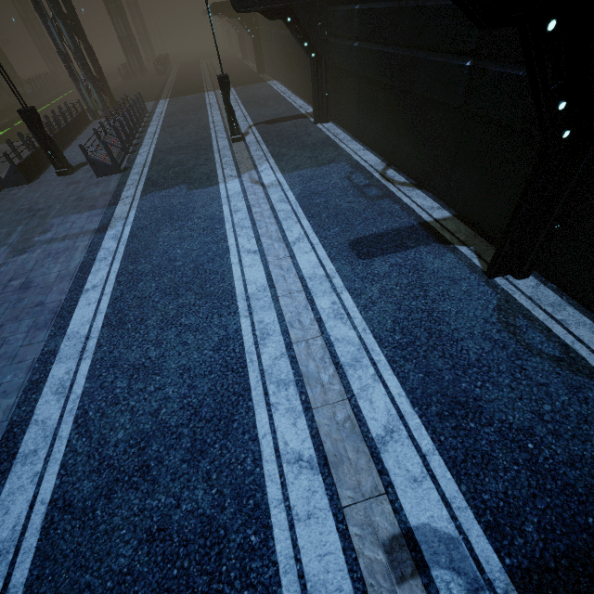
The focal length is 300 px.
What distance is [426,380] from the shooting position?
4535 mm

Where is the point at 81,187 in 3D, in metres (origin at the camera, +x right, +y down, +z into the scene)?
(-8.49, -4.29, 11.68)

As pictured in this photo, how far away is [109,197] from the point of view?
35.3 ft

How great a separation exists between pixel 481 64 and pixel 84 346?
9441 millimetres

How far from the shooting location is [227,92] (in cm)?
1236

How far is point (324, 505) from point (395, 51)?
34.9ft

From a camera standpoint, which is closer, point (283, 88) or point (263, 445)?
point (263, 445)

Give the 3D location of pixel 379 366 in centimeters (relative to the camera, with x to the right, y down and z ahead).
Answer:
(133, 112, 480)

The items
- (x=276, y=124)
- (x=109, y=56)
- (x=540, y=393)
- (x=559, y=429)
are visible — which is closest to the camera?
(x=559, y=429)

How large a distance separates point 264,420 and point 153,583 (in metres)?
2.03

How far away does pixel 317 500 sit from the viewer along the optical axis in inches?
142

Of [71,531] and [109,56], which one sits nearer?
[71,531]

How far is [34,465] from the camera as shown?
13.9 feet

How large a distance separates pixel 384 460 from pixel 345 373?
52.9 inches

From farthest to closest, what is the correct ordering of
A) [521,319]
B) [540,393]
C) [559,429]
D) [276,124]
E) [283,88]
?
[283,88], [276,124], [521,319], [540,393], [559,429]

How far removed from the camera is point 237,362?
5.13 meters

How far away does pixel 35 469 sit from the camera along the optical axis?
4.20 meters

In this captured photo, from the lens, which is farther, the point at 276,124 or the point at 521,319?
the point at 276,124

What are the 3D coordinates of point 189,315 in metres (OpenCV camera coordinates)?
(-2.19, 0.37, 6.07)

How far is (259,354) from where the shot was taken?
5207 millimetres

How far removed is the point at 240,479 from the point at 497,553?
293cm

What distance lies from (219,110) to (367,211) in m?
15.5

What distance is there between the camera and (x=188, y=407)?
4625 millimetres
